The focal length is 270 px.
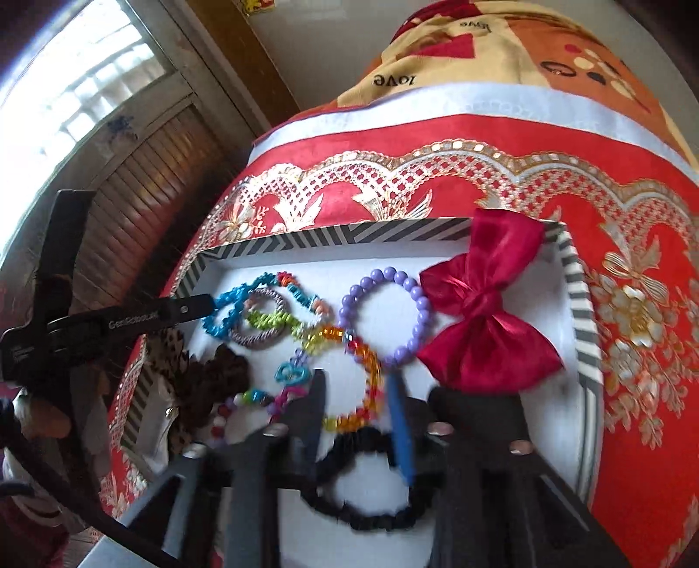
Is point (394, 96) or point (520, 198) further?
point (394, 96)

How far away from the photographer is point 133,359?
285mm

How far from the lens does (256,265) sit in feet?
0.823

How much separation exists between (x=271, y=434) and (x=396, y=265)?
147 millimetres

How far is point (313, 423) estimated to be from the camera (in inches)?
3.36

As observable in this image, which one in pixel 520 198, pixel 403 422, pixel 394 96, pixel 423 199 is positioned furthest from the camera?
pixel 394 96

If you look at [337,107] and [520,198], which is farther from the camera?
[337,107]

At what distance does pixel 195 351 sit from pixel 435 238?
0.232 meters

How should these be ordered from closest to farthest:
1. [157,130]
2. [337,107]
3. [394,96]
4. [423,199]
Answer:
[423,199] < [394,96] < [337,107] < [157,130]

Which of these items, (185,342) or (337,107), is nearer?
(185,342)

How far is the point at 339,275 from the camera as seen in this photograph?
0.679 ft

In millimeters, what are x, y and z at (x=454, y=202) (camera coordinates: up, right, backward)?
(83, 80, -188)

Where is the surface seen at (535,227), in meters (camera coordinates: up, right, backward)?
(0.044, 0.098, -0.115)

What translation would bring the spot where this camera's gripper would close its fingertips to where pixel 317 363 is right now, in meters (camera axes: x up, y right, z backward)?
(0.001, -0.024, -0.046)

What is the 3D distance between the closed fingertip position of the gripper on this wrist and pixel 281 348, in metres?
0.083

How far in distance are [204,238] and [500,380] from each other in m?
0.402

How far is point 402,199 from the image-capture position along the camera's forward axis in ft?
0.686

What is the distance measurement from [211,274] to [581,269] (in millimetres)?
320

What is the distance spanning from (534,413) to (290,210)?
0.278m

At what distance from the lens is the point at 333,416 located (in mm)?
152

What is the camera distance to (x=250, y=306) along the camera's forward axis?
0.726 ft

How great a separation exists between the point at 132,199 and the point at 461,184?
1.715ft

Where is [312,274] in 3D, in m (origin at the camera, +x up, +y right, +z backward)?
(0.029, -0.033, -0.219)

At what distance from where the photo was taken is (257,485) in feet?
0.178

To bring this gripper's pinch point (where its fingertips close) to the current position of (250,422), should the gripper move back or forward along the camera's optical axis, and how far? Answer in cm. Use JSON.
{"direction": "forward", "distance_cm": 4.0}

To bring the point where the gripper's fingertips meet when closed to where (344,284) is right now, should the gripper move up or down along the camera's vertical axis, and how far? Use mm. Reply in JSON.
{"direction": "up", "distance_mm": 56}

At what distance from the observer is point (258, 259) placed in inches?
9.51
